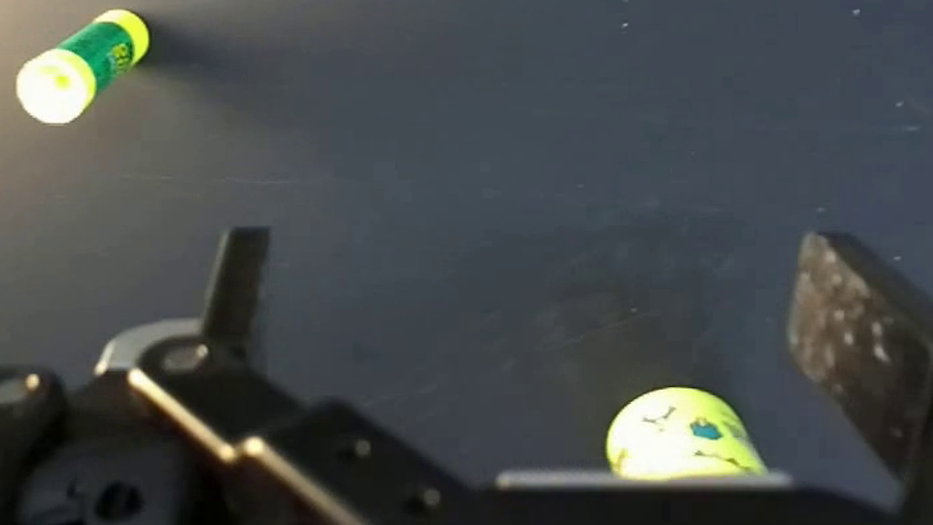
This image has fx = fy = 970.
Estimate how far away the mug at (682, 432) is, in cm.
56.5
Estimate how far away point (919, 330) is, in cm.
12.6
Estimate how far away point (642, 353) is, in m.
0.598
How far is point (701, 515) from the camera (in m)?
0.092
